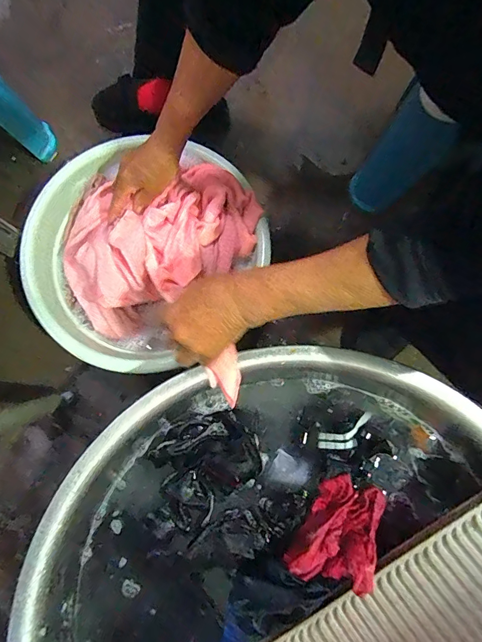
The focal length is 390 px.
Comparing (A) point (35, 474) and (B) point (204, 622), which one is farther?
(A) point (35, 474)

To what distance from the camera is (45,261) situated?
609 millimetres

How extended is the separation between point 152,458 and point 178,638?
0.227 meters

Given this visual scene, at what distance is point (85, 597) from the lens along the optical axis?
51.9cm

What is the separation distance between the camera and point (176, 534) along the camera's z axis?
52.2cm

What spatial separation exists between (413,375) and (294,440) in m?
0.182

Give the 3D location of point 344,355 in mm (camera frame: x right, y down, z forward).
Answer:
(129, 43, 486)

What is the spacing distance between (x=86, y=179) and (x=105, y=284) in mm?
211

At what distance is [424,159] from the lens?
588 millimetres

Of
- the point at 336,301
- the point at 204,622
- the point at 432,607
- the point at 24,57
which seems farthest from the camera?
the point at 24,57

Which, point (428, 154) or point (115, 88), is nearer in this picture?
point (428, 154)

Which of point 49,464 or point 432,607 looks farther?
point 49,464

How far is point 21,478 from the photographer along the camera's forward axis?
0.647 meters

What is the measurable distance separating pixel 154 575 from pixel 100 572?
0.073 meters

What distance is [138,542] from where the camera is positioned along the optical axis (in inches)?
20.56

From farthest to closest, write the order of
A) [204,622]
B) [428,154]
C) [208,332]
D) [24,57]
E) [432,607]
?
[24,57]
[428,154]
[204,622]
[432,607]
[208,332]

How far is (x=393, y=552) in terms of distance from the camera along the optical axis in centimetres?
47.9

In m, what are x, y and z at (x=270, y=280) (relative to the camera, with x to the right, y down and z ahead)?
(0.027, -0.038, 0.362)

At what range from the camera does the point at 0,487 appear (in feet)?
2.110

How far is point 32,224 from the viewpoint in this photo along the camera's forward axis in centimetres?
59.5

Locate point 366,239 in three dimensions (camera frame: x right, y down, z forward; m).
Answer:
(0.106, -0.069, 0.328)

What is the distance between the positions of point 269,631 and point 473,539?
0.889 feet

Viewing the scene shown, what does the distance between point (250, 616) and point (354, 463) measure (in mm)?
230
